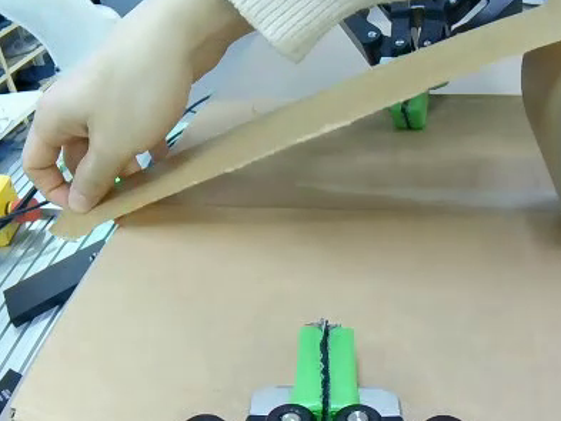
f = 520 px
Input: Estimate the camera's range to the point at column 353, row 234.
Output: It's roughly 20.0 cm from the lens.
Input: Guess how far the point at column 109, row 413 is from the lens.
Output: Depth: 15.6 cm.
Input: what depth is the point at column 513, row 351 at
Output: Around 14.4 cm.
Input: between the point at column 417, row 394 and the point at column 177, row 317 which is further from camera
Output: The point at column 177, row 317 is more distant.
